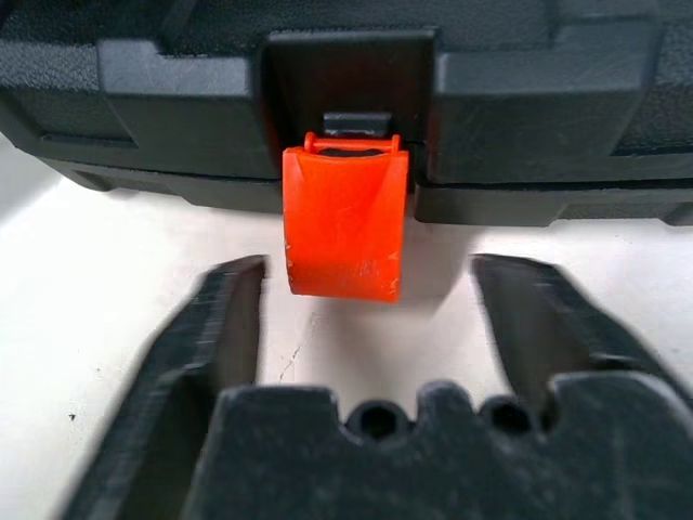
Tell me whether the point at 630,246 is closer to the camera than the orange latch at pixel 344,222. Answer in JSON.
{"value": false}

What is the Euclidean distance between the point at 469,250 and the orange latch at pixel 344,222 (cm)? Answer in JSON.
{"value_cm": 5.0}

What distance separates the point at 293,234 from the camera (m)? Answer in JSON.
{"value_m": 0.091}

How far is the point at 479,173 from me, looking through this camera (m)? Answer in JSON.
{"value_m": 0.094}

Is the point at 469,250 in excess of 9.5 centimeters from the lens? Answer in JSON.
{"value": true}

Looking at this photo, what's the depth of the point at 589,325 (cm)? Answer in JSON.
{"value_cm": 6.7}

